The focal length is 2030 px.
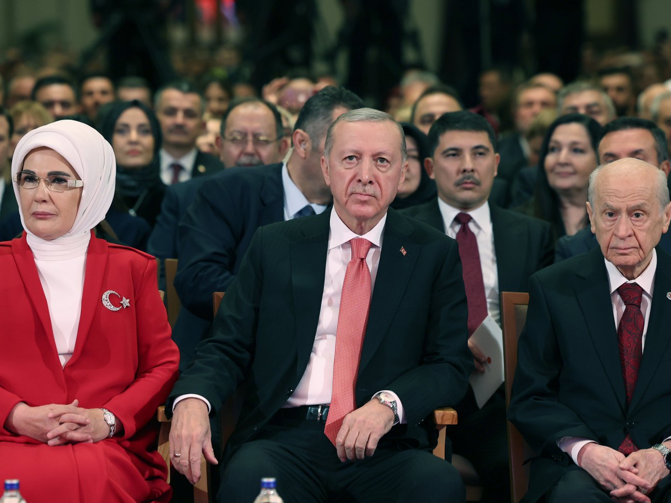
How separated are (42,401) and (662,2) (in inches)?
965

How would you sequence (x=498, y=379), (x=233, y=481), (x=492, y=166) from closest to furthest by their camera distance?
1. (x=233, y=481)
2. (x=498, y=379)
3. (x=492, y=166)

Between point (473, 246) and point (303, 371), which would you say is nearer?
point (303, 371)

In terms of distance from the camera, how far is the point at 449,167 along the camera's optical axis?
9.00 metres

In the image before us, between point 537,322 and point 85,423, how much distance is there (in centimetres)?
154

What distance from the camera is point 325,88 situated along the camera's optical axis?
8.94 metres

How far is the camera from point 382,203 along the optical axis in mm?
6738

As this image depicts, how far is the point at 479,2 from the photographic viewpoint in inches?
764

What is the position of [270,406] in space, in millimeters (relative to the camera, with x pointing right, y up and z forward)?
(-210, -499, 6548)

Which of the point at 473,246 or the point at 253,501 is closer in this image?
the point at 253,501

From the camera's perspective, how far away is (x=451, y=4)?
66.4 feet

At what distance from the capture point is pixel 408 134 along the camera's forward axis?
10.1 metres

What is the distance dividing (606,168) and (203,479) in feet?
5.66

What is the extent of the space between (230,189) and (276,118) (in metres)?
2.82

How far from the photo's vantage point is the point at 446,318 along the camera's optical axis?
22.0 feet

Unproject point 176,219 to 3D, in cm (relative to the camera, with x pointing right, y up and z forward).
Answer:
(-77, 16, 987)

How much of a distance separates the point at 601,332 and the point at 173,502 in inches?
81.6

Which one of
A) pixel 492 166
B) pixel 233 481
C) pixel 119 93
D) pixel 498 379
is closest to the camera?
pixel 233 481

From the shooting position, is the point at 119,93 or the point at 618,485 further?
the point at 119,93

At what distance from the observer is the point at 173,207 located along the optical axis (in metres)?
9.92

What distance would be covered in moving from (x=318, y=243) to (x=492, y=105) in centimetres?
1052

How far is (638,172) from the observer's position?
22.0 ft

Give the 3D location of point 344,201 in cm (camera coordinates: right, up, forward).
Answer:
(3, 17, 678)
